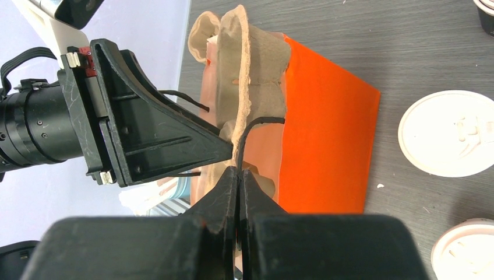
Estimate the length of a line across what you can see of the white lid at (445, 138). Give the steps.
Actual span ≈ 8.7 cm
Edge pixels: (445, 91), (445, 176)
Apparent span = 176 − 91 = 85 px
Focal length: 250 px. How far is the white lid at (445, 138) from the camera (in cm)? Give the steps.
Distance from the camera = focal length × actual span / apparent span = 250 × 8.7 / 85 = 25.6 cm
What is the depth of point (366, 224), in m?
0.033
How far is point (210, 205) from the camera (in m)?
0.089
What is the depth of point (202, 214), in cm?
8.0
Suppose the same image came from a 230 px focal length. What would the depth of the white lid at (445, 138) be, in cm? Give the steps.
Distance from the camera = focal length × actual span / apparent span = 230 × 8.7 / 85 = 23.5 cm
